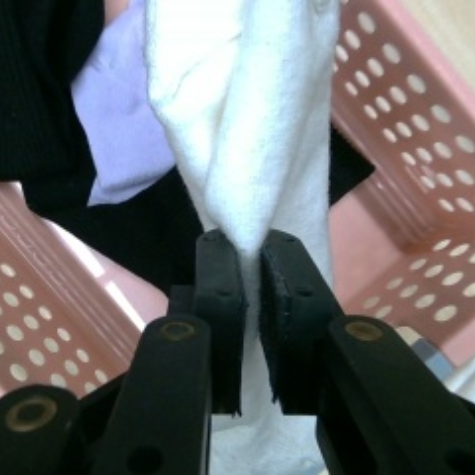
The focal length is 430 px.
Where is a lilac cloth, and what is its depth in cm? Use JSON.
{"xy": [127, 141], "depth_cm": 22.2}
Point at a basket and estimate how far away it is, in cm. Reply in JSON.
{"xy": [454, 228], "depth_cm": 21.4}
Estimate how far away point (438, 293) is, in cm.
18.4
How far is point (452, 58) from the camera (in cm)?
22.6
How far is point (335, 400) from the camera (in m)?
0.07
